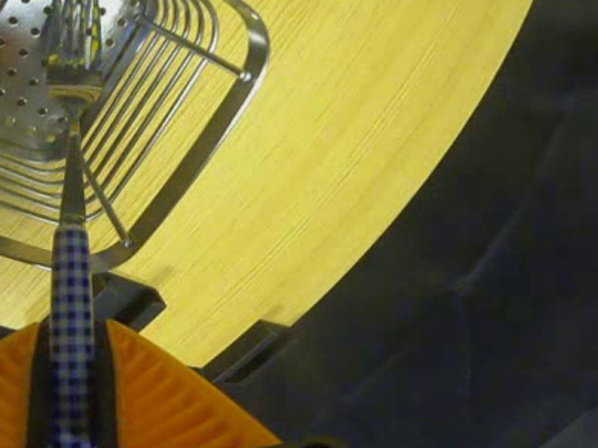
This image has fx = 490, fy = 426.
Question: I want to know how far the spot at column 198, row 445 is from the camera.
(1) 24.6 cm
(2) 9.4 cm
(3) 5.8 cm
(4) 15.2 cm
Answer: 2

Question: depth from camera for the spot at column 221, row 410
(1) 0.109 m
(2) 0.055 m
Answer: 1

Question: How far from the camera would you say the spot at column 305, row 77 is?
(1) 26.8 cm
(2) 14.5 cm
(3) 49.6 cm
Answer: 1

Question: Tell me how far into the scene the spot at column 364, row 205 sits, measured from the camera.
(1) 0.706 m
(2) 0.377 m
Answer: 2

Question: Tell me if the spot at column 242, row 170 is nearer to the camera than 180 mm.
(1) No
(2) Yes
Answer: 1

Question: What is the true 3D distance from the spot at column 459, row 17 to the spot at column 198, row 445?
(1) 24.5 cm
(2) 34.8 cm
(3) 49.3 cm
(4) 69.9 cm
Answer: 2

